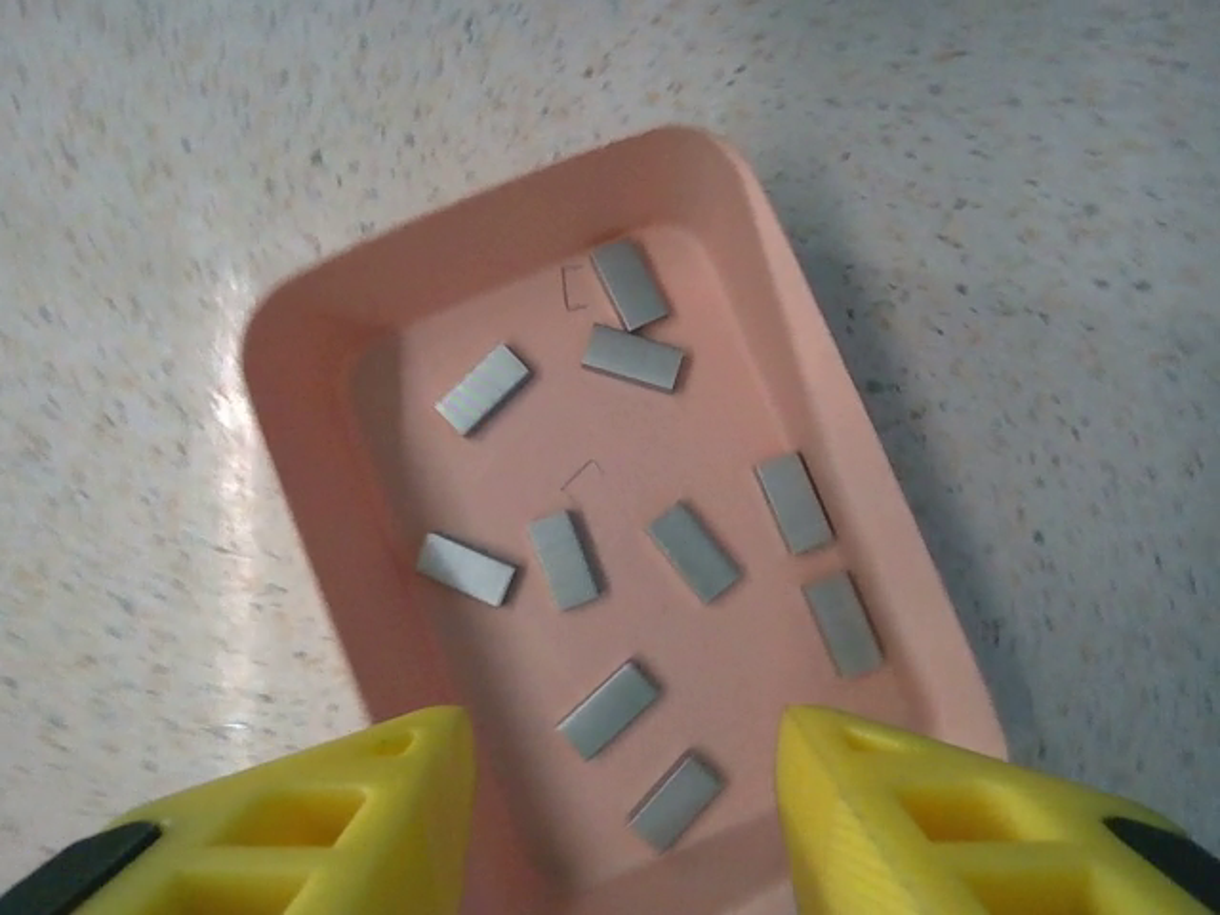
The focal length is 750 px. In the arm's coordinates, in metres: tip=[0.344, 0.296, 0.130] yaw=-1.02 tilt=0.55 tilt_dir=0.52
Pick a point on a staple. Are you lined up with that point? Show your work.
Staple: pixel (502, 372)
Where the gripper would land: (615, 627)
Gap right in the picture ~ -0.032 m
Gap up in the picture ~ 0.072 m
Picture right, in the arm's axes = (cos(yaw), sin(yaw)) = (cos(-1.02), sin(-1.02)) = (0.523, -0.852)
Picture up, in the arm's axes = (-sin(yaw), cos(yaw)) = (0.852, 0.523)
Move = gap right * picture right + gap up * picture up = -0.032 * (0.523, -0.852) + 0.072 * (0.852, 0.523) = (0.045, 0.065) m
Goal = tip + move = (0.344, 0.296) + (0.045, 0.065) = (0.389, 0.361) m
Length of the move = sqrt(0.045**2 + 0.065**2) = 0.079 m
Lined up (within 0.02 m)? 0.079 >= 0.02, so no
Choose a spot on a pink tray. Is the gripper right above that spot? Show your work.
Pink tray: pixel (363, 342)
Where the gripper would land: (615, 627)
Gap right in the picture ~ -0.071 m
Gap up in the picture ~ 0.081 m
Picture right, in the arm's axes = (cos(yaw), sin(yaw)) = (cos(-1.02), sin(-1.02)) = (0.523, -0.852)
Picture up, in the arm's axes = (-sin(yaw), cos(yaw)) = (0.852, 0.523)
Move = gap right * picture right + gap up * picture up = -0.071 * (0.523, -0.852) + 0.081 * (0.852, 0.523) = (0.032, 0.103) m
Goal = tip + move = (0.344, 0.296) + (0.032, 0.103) = (0.376, 0.399) m
Length of the move = sqrt(0.032**2 + 0.103**2) = 0.108 m
Lined up (within 0.02 m)? 0.108 >= 0.02, so no
